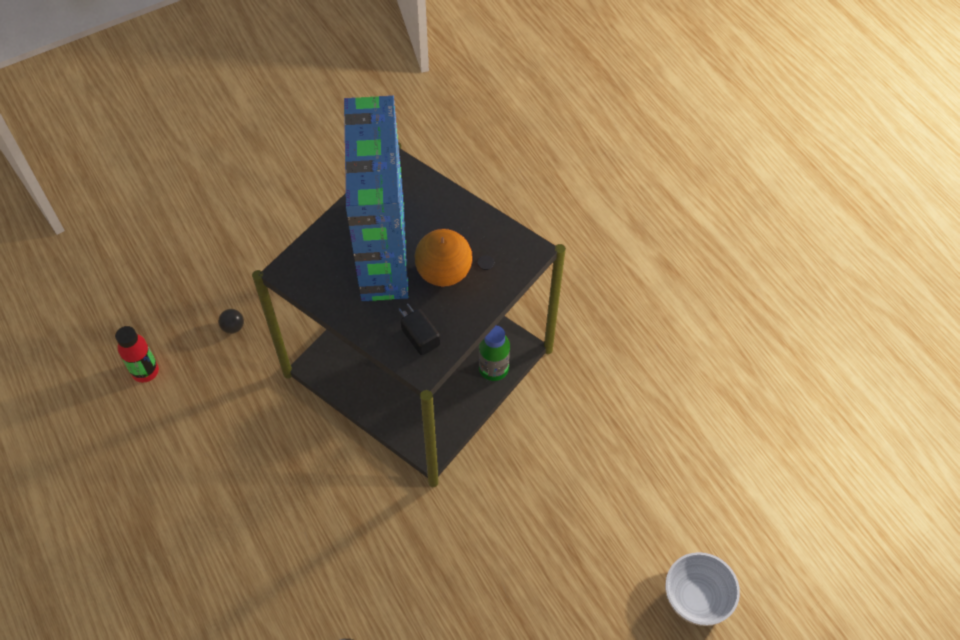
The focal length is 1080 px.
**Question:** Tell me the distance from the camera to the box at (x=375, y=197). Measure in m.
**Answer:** 1.24 m

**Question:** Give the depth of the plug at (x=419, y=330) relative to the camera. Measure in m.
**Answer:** 1.35 m

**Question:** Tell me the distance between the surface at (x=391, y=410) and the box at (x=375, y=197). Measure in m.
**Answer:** 0.47 m

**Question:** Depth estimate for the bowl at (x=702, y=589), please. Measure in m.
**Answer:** 1.49 m

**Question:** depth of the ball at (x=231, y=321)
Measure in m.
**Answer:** 1.67 m

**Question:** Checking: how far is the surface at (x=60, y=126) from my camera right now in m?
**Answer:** 1.93 m

